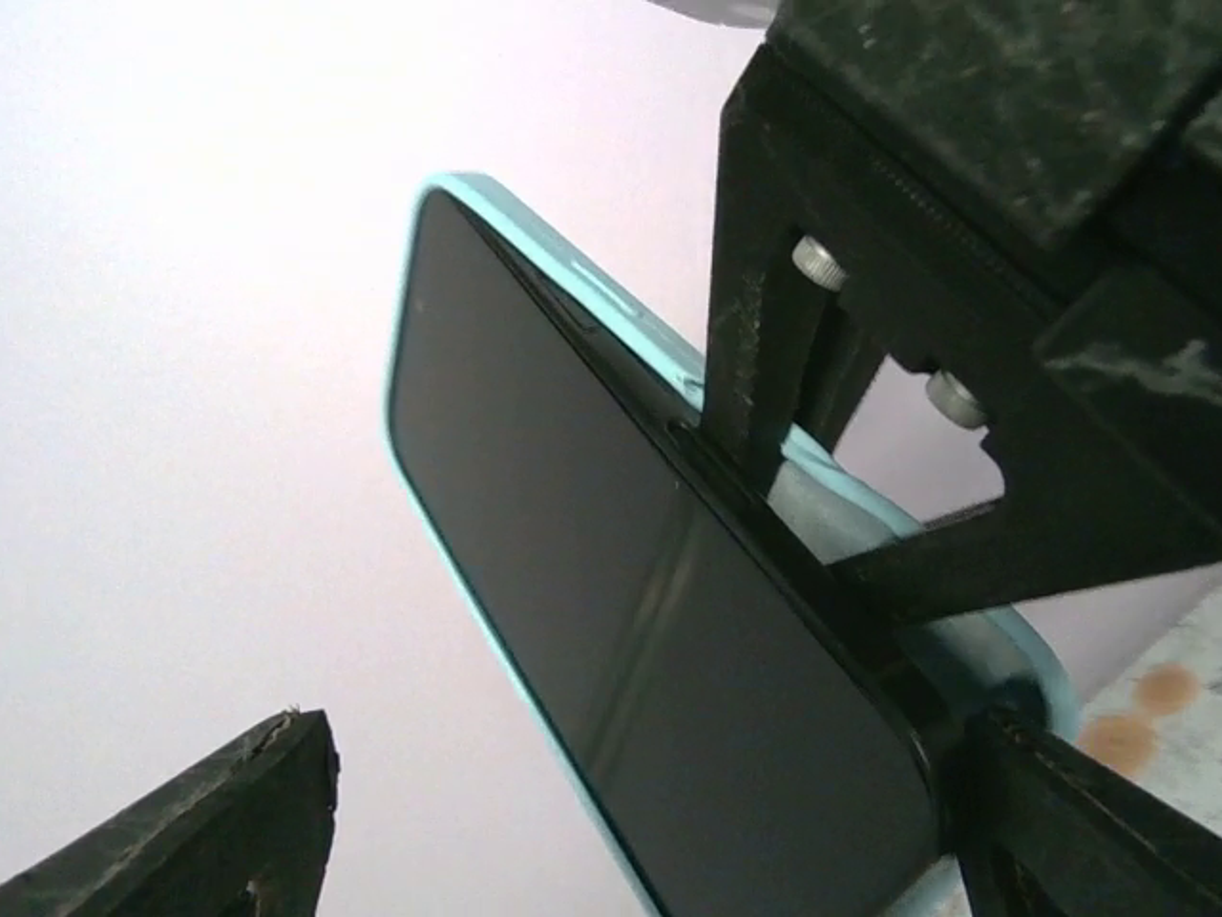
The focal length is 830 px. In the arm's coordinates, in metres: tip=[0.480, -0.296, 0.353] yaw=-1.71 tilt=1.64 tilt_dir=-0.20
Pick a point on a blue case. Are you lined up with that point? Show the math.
Blue case: at (988, 639)
Where the gripper would land if lowered vertically: (790, 883)
Error right in the picture ≈ 0.038 m
Error up in the picture ≈ 0.002 m
Picture right, in the arm's axes = (cos(yaw), sin(yaw)) = (cos(-1.71), sin(-1.71)) = (-0.139, -0.990)
Picture up, in the arm's axes = (-sin(yaw), cos(yaw)) = (0.990, -0.139)
Move = error right × picture right + error up × picture up = 0.038 × (-0.139, -0.990) + 0.002 × (0.990, -0.139) = (-0.003, -0.038) m
Target = tip + move = (0.480, -0.296) + (-0.003, -0.038) = (0.477, -0.334) m
Length of the move = √((-0.003)² + (-0.038)²) = 0.038 m
Lined up (within 0.02 m)? 0.038 ≥ 0.02, so no
